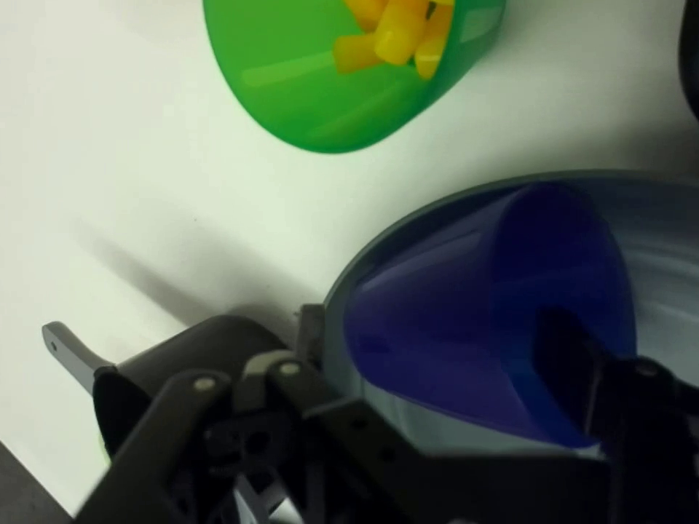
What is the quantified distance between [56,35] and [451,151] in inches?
10.24

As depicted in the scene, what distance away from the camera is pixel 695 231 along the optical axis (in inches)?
6.61

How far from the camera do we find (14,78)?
1.186ft

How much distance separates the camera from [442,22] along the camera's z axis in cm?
15.4

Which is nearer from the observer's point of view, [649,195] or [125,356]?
[649,195]

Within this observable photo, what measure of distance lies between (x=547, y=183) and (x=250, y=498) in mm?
185

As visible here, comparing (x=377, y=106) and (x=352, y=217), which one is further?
(x=352, y=217)

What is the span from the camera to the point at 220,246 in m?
0.311

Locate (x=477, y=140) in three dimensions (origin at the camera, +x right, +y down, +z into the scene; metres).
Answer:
(0.049, -0.047, 0.208)

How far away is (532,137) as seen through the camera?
0.197m

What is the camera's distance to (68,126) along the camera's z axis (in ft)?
1.143

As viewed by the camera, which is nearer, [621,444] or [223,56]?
[621,444]

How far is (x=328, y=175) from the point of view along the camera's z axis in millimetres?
251

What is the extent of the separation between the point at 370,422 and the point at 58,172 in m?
0.364

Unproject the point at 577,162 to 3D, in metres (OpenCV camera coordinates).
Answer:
(0.080, -0.035, 0.192)

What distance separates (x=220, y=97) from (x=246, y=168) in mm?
37

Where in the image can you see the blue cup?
(478, 312)

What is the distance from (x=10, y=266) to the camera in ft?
1.583
